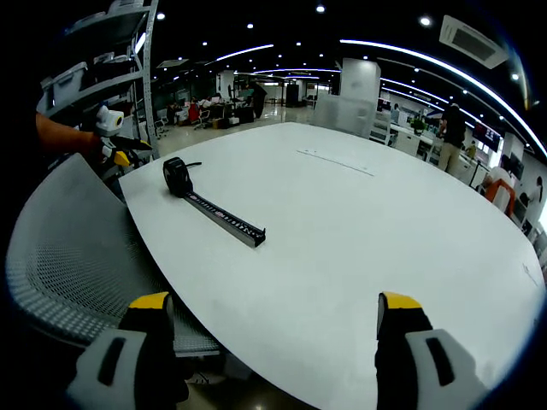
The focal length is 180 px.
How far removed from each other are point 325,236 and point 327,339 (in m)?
0.178

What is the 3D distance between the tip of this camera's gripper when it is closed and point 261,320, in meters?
0.095

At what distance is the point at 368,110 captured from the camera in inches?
40.00

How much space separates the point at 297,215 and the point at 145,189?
0.436m

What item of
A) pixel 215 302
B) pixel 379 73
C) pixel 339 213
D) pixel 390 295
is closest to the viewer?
pixel 390 295

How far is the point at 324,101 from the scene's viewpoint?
1203 millimetres

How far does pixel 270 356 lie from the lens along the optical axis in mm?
151

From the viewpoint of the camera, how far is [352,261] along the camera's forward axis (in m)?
0.261

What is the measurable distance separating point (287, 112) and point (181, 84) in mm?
4054

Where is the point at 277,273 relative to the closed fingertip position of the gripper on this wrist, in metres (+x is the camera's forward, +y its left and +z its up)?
(0.118, 0.003, -0.026)

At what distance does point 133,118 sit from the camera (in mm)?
1074

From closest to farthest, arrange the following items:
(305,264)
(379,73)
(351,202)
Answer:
(305,264) < (351,202) < (379,73)

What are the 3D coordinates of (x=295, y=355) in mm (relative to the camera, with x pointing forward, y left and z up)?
(152, -21, -160)

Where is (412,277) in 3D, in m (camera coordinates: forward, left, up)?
(0.227, -0.229, -0.112)

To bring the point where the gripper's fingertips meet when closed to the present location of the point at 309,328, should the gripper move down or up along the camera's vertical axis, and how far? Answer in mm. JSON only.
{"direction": "down", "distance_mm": 78}

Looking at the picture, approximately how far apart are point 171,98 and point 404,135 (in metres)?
6.879

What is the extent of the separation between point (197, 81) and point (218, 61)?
1.088m

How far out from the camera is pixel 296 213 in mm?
356

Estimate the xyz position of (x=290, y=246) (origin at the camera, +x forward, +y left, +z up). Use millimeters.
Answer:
(286, -22, -57)

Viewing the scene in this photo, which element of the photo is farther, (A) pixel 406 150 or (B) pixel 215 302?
(A) pixel 406 150

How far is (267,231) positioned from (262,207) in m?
0.068

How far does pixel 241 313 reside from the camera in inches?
7.61

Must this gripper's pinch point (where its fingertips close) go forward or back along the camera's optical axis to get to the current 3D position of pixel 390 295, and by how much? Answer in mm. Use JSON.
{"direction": "back", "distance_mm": 33}

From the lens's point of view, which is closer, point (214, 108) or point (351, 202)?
point (351, 202)

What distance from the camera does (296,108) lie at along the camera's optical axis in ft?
17.309

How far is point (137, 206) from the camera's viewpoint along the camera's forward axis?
357 mm

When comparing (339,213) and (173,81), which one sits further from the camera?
(173,81)
